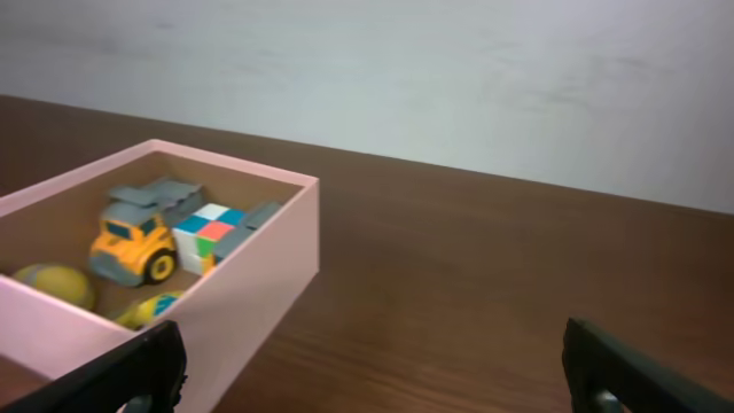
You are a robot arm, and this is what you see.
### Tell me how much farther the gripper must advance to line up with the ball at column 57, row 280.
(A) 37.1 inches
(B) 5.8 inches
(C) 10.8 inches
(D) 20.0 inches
B

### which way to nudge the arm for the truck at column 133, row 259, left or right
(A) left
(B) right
A

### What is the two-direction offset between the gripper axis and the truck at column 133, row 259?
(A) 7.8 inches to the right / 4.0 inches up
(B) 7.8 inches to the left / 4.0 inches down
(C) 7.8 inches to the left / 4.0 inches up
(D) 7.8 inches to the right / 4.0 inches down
B

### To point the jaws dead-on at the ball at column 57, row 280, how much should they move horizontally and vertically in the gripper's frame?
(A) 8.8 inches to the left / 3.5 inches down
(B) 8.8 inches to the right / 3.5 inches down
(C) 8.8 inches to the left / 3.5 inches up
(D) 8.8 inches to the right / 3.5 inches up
A

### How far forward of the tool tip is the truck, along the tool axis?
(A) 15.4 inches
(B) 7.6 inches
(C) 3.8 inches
B

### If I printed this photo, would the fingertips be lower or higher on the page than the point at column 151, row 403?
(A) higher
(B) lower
A

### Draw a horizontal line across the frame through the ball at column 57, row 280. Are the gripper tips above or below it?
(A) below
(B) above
A

